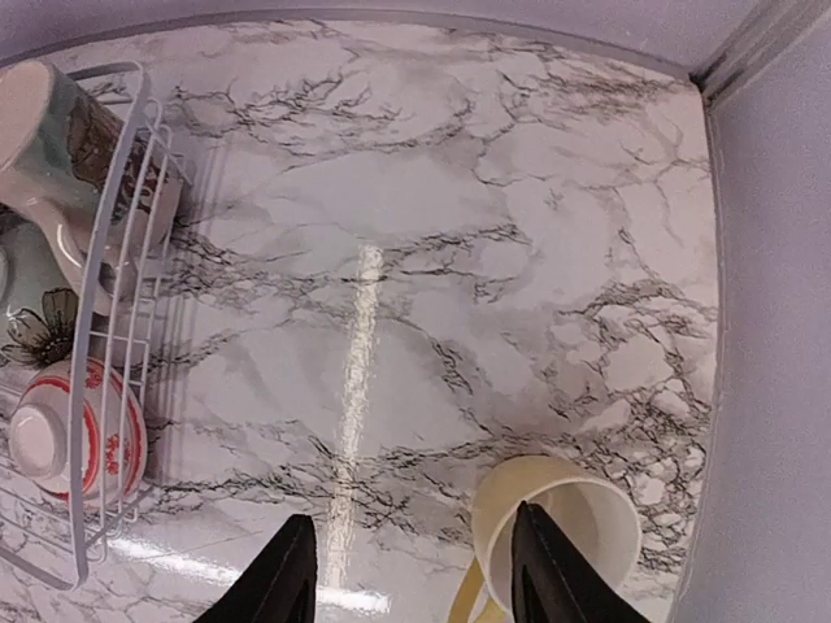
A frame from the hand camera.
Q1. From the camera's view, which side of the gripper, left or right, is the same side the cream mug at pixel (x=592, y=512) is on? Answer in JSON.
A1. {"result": "right"}

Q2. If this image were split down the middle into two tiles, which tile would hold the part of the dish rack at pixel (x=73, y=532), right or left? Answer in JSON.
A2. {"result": "left"}

